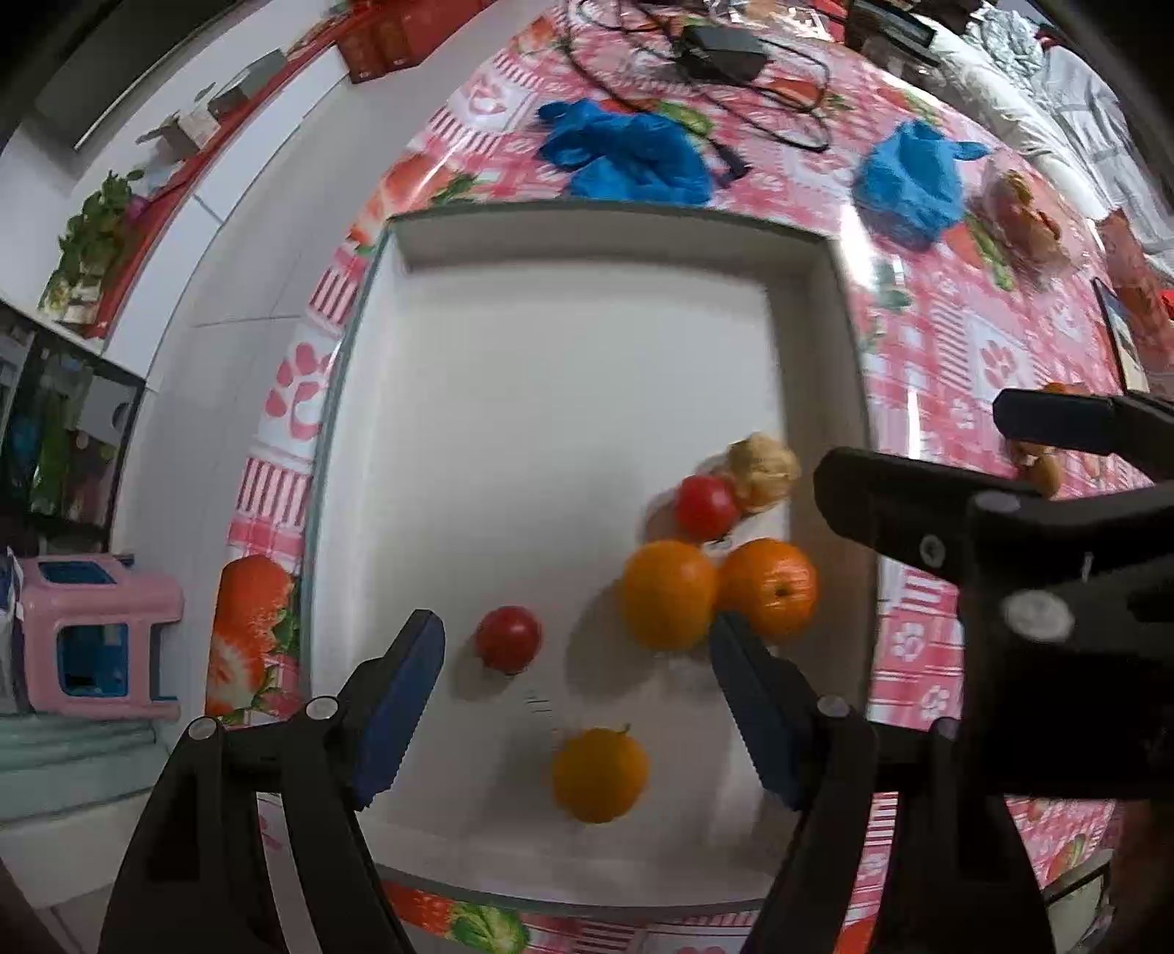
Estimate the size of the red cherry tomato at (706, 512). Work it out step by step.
Real size ≈ 2.3 cm
Endpoints: (706, 475), (706, 540)
Size in pixels = 540 - 475 = 65 px
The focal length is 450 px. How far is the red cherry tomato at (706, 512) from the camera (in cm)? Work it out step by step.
Distance from the camera = focal length * real size / size in pixels = 450 * 2.3 / 65 = 15.9 cm
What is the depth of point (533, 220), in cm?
17.8
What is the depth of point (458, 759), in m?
0.162
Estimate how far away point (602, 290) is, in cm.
19.5
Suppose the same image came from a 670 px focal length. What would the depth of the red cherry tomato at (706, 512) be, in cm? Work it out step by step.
Distance from the camera = focal length * real size / size in pixels = 670 * 2.3 / 65 = 23.7 cm
